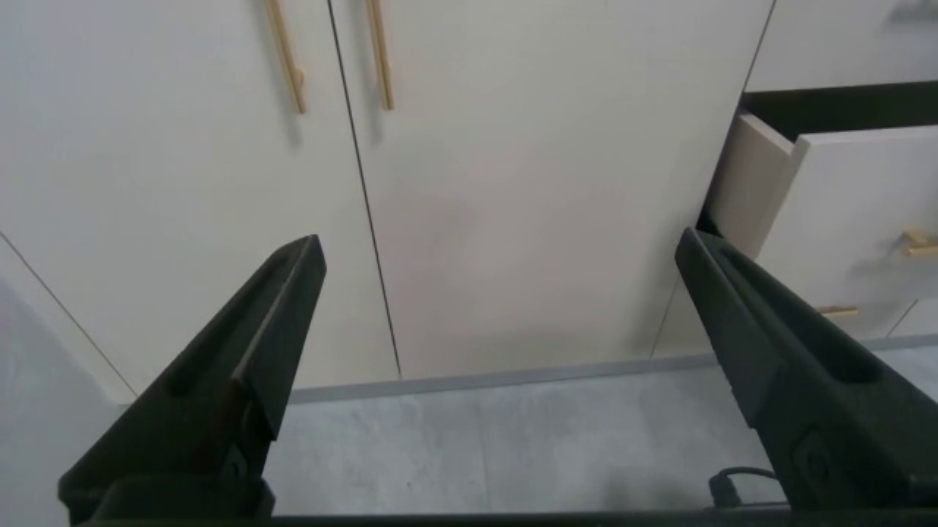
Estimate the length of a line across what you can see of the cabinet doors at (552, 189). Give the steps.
True size ≈ 38.3 cm
Opposite edges: (367, 189), (707, 189)
Size in the image = 707 − 367 = 340 px
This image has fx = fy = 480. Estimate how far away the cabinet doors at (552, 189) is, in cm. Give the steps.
Depth = focal length × true size / size in the image = 480 × 38.3 / 340 = 54.1 cm
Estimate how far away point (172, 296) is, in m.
0.54
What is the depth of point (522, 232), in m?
0.55
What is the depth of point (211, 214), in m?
0.48
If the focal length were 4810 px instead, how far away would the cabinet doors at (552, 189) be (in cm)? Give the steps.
Depth = focal length × true size / size in the image = 4810 × 38.3 / 340 = 541.8 cm
